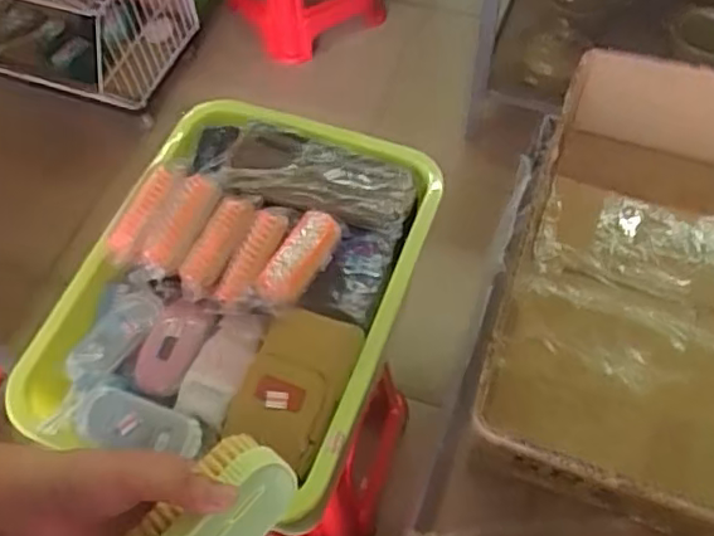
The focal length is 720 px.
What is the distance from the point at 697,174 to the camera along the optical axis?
2.781ft

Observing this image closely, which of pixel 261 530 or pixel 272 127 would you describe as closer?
pixel 261 530

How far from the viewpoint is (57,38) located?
6.235 ft

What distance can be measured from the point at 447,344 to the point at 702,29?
0.85m

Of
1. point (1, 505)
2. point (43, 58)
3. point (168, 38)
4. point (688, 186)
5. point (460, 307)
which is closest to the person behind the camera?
point (1, 505)

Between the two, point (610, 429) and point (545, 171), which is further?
point (545, 171)

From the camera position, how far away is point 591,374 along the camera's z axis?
782mm

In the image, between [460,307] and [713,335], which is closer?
[713,335]

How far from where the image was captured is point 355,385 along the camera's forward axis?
0.75 m

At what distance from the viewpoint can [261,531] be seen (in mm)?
467

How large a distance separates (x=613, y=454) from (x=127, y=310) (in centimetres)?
59.1

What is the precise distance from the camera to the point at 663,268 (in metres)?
0.81

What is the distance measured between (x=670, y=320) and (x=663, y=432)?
125 mm

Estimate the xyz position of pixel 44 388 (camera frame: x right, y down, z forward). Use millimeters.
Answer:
(-346, 133, 806)

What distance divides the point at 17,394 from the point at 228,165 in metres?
0.36

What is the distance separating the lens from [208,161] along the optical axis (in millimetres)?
941

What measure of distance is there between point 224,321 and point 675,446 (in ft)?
1.69

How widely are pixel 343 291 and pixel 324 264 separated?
4.4cm

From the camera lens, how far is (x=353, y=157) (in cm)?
90.8

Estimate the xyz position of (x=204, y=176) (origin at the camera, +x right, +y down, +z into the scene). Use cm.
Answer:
(-19.3, -11.6, 91.3)

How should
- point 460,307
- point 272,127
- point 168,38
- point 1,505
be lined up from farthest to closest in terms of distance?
1. point 168,38
2. point 460,307
3. point 272,127
4. point 1,505

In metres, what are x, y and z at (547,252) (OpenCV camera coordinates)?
(0.218, -0.018, 0.815)

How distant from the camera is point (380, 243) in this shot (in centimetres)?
84.5
